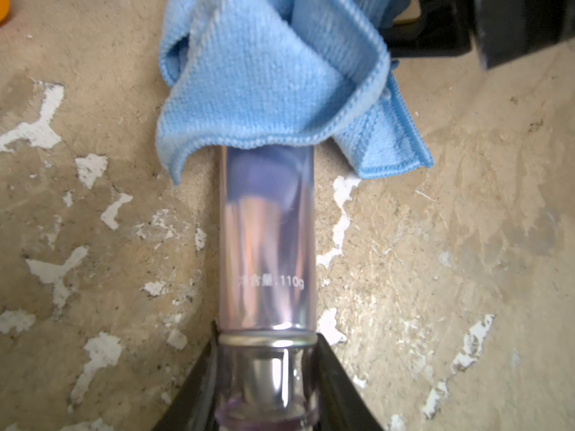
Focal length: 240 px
Operator: So is the surface at (206, 219) further from the camera than 5.1 centimetres, would you say? (Y/N)
Robot: Y.
Operator: Please determine how far apart the surface at (297, 389) and the surface at (426, 378) are. A rough figure will do. Write numbers in words.
Robot: Eight centimetres.
Operator: Say which is more distant from the camera: the surface at (297, 389) or the surface at (426, 378).
Robot: The surface at (426, 378).
Operator: How much distance separates the camera from the surface at (537, 401)? A rough figure will do. Write numbers in words.
Robot: Thirteen centimetres.
Operator: The surface at (0, 255) is it farther from camera than the surface at (135, 66)? (Y/N)
Robot: N.
